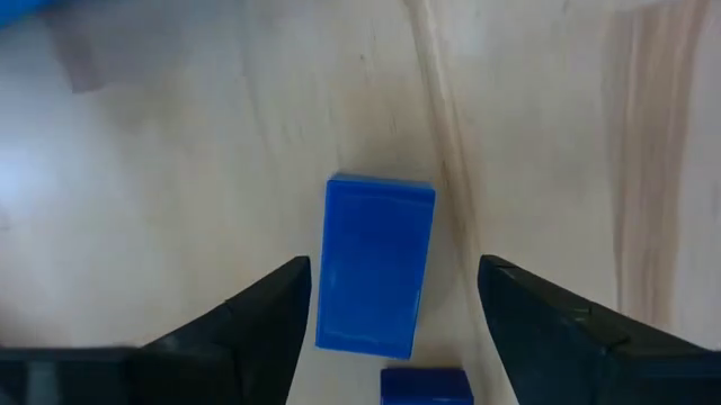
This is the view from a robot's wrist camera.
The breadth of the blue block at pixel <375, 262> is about 3.3 cm.
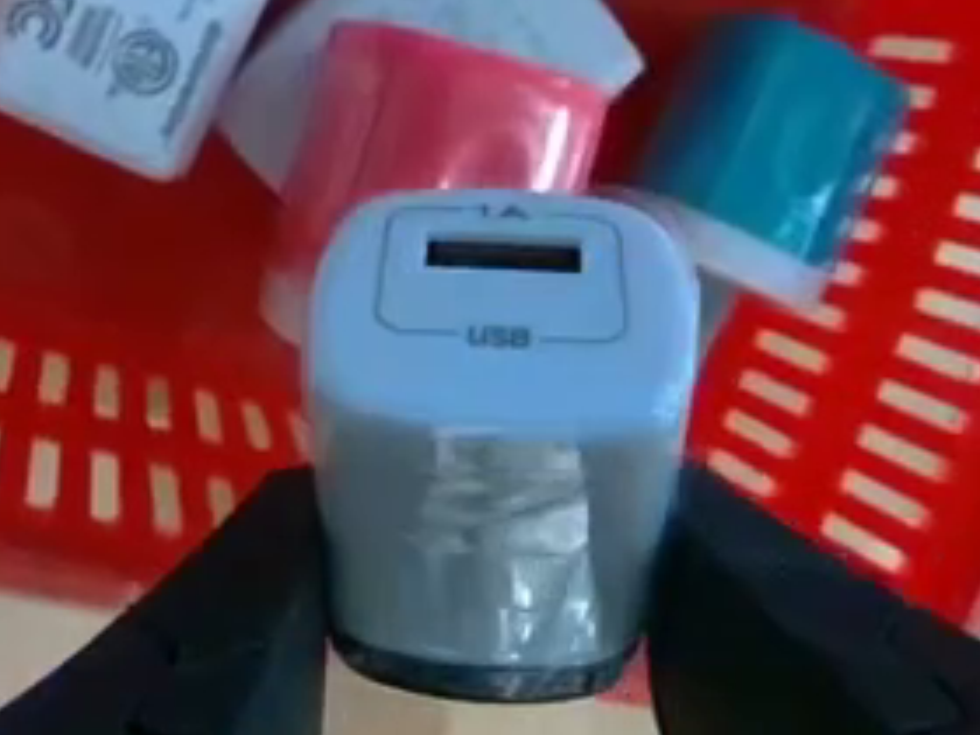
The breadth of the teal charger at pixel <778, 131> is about 3.0 cm.
